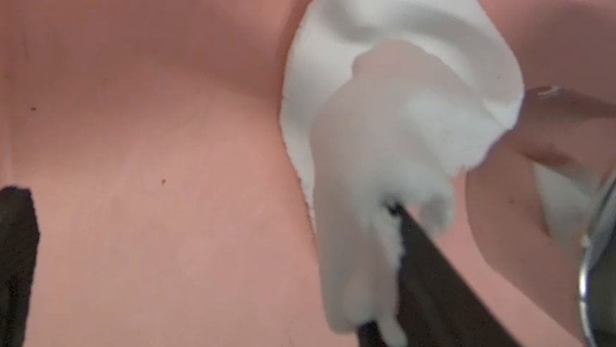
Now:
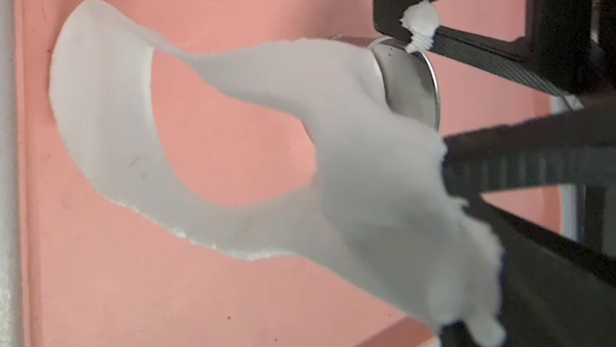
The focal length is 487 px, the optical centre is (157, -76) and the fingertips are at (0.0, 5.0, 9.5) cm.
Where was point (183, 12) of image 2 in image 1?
[277, 48]
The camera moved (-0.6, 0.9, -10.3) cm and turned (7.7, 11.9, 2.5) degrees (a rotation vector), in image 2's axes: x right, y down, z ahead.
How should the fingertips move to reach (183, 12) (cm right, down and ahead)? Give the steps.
Same point in image 1: (277, 48)
Lens distortion: small
With the camera's turn undone = (277, 48) rotated by (-7.7, -11.9, -2.5) degrees = (183, 112)
Disparity in y = 112 - 12 = 100 px
Pixels from centre = 112 - (-76) = 188 px
Depth = (focal length * move down - pixels from centre * move ahead) / disparity = (487 * 0.9 - 188 * (-10.3)) / 100 = (438.3 - (-1936.4)) / 100 = 2374.7 / 100 = 23.7 cm
Right of the camera: about 1.3 cm
Down from the camera: about 4.0 cm
From the fingertips = (right, down, depth) - fingertips = (1.3, 4.0, 23.7) - (0.0, 5.0, 9.5) = (1.3, -1.0, 14.2) cm
Would closing now pinch that exact spot? no
